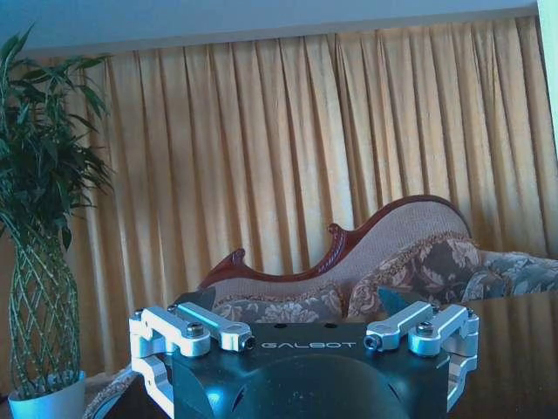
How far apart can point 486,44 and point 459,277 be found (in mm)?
2019

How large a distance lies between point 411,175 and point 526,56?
1299 millimetres

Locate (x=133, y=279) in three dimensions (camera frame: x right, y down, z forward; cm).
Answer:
(-104.6, 47.0, 244.7)

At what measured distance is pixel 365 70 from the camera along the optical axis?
2592 millimetres

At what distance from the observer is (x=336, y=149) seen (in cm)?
250.8

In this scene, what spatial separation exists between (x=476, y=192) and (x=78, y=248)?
298.0 cm

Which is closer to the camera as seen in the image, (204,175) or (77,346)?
(77,346)

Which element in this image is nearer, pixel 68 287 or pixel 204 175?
pixel 68 287

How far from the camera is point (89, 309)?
242.4 cm

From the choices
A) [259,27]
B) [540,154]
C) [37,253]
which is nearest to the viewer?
[37,253]

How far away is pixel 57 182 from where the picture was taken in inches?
66.24

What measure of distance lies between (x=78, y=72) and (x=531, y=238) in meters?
3.573

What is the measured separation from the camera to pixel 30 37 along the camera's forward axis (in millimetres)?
2029

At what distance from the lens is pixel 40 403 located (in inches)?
64.03

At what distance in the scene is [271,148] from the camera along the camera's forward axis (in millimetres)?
2516

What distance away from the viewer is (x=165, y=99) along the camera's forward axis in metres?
2.481

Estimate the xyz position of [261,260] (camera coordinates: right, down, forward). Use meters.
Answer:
(-0.139, 0.341, 2.517)

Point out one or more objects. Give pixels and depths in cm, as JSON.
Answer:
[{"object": "potted plant", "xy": [39, 263], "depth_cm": 174.0}, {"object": "curtain", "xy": [305, 148], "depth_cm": 252.3}, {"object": "sofa", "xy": [384, 271], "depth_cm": 174.8}]
